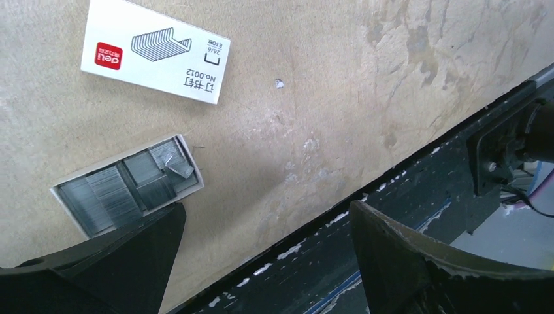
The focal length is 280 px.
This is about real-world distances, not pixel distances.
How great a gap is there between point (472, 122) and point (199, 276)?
27.5 centimetres

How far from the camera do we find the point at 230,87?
14.9 cm

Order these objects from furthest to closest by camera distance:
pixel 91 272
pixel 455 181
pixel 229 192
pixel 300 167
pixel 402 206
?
pixel 455 181 > pixel 402 206 > pixel 300 167 > pixel 229 192 > pixel 91 272

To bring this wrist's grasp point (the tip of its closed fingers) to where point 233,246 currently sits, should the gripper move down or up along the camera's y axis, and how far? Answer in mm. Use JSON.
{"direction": "down", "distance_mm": 28}

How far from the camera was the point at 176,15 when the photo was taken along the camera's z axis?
0.422ft

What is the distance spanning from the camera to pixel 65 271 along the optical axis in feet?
0.22

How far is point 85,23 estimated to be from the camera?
0.11 metres

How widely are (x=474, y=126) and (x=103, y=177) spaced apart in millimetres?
305

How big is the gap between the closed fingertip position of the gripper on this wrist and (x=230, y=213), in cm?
3.0

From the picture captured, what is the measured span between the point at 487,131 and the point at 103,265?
319 millimetres

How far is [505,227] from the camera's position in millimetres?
347

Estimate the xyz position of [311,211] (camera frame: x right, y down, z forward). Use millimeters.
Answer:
(22, 36, 198)

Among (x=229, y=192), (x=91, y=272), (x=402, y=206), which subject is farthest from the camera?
(x=402, y=206)

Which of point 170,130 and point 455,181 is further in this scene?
point 455,181

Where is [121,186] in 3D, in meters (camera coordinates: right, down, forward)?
(-0.070, 0.012, 0.122)

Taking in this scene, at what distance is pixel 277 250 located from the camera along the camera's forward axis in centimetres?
19.0

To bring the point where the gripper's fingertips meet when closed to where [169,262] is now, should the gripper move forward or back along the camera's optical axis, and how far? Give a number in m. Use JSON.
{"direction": "back", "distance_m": 0.020}

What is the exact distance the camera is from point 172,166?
0.439 ft

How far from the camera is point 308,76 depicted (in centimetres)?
17.1

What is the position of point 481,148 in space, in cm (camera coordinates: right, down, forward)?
(19.3, -1.0, 26.7)

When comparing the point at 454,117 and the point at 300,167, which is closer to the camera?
the point at 300,167

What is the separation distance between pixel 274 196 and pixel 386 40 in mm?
132

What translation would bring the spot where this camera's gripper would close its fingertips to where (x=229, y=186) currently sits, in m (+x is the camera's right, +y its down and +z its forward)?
(-0.022, -0.010, 0.014)

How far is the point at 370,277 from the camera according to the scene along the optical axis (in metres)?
0.11

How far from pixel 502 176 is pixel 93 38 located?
0.37 meters

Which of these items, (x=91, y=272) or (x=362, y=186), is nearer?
(x=91, y=272)

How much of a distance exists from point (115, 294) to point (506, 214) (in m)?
0.41
